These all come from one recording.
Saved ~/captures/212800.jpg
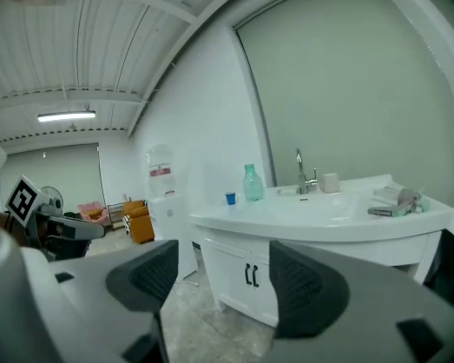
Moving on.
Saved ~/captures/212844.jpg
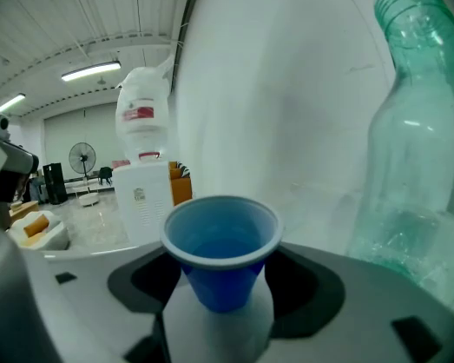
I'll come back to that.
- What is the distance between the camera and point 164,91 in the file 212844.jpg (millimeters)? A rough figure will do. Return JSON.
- {"answer_mm": 567}
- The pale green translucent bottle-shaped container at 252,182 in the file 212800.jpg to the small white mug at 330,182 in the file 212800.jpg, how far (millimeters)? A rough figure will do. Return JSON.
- {"answer_mm": 451}
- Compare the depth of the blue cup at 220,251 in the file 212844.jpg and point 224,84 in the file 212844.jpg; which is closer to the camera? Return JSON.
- {"answer": "blue cup at 220,251 in the file 212844.jpg"}
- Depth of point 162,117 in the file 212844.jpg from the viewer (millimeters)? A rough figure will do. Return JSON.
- {"answer_mm": 593}
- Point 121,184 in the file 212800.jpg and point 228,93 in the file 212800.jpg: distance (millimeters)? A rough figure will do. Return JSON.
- {"answer_mm": 4059}
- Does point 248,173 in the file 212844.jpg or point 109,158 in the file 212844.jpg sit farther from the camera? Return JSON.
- {"answer": "point 109,158 in the file 212844.jpg"}
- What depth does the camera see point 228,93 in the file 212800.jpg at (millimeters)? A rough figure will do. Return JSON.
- {"answer_mm": 1006}
